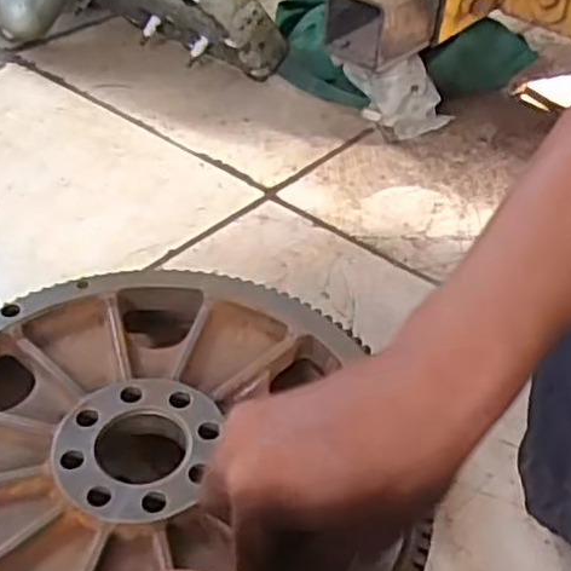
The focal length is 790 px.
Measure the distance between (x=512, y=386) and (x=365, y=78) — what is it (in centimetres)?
48.4

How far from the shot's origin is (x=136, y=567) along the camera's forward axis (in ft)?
1.30

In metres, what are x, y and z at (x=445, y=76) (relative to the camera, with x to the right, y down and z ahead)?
(0.168, -0.219, 0.822)

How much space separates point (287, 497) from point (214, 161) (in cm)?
49.5

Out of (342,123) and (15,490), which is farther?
(342,123)

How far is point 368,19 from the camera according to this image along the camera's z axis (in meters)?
0.73

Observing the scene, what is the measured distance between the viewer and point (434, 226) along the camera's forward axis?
0.70 m

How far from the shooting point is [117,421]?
46.1cm

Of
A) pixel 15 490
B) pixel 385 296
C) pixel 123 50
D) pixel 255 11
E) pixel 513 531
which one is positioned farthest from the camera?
pixel 123 50

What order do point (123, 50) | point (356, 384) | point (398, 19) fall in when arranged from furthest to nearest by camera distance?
point (123, 50) > point (398, 19) > point (356, 384)

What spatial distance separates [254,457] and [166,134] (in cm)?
53.1

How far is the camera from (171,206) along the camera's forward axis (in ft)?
2.28

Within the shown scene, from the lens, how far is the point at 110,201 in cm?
69.4

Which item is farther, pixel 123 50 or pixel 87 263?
pixel 123 50

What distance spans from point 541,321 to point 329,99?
59.9 centimetres

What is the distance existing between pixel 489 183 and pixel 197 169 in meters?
0.28

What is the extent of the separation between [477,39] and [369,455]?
61.5 centimetres

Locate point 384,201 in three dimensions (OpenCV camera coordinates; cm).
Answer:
(9.1, -7.8, 72.9)

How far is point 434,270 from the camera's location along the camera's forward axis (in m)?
0.65

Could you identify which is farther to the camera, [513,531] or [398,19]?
[398,19]

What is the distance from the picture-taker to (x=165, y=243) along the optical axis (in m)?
0.66

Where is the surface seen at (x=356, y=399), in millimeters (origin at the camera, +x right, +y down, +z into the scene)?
(29, 47, 321)

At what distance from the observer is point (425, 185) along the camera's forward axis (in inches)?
29.63
